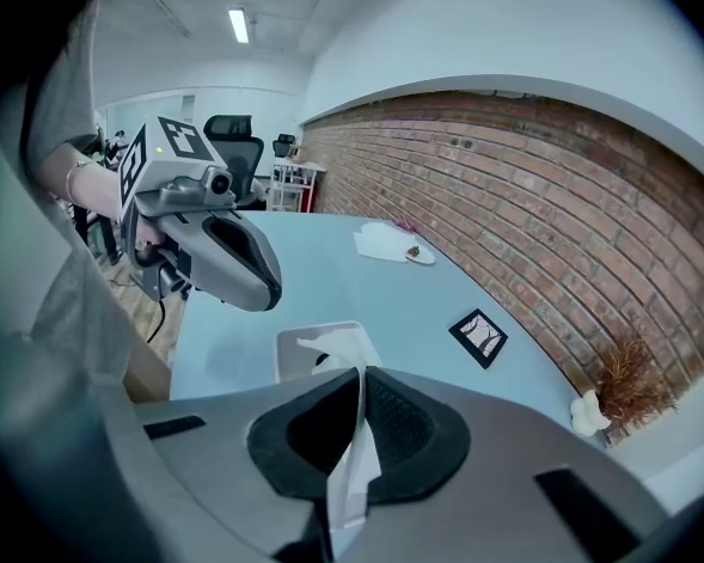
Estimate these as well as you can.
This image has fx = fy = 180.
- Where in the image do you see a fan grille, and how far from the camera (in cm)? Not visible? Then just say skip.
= skip
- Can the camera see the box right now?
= Yep.
